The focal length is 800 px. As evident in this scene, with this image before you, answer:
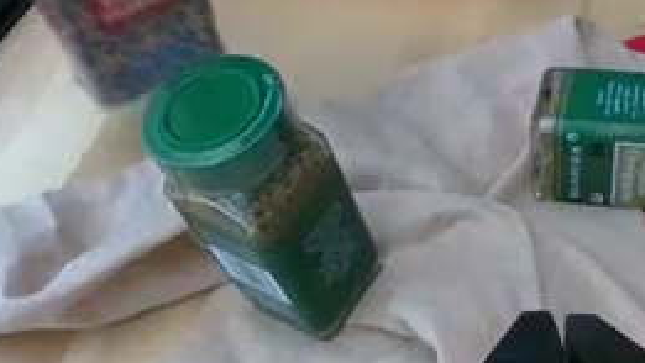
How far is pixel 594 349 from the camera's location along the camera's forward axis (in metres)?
0.086

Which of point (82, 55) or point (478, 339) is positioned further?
point (82, 55)

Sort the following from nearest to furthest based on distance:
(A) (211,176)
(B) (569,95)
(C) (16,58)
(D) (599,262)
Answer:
1. (A) (211,176)
2. (D) (599,262)
3. (B) (569,95)
4. (C) (16,58)

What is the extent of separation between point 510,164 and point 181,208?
0.485ft

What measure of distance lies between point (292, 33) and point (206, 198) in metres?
0.233

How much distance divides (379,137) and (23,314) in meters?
0.159

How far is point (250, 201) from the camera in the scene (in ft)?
0.811

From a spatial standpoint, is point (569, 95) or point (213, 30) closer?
point (569, 95)

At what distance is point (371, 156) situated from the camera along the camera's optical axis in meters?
0.348

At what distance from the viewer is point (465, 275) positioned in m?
0.270

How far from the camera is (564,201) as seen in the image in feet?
1.046

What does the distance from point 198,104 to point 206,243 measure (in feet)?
0.172

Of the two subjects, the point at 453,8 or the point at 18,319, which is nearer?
the point at 18,319

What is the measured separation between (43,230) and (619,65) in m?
0.269

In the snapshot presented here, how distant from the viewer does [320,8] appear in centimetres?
47.5

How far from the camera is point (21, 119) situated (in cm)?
45.9

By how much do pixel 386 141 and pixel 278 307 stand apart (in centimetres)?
9.7

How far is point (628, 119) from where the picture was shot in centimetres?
29.0

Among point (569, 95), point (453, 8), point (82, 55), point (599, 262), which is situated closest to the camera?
point (599, 262)

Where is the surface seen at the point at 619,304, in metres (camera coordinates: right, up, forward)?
(0.100, -0.042, 0.257)

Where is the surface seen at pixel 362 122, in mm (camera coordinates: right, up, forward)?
(20, 27, 373)

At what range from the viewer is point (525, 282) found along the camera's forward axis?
262mm

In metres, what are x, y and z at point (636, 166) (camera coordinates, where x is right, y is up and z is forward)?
(0.121, 0.006, 0.294)
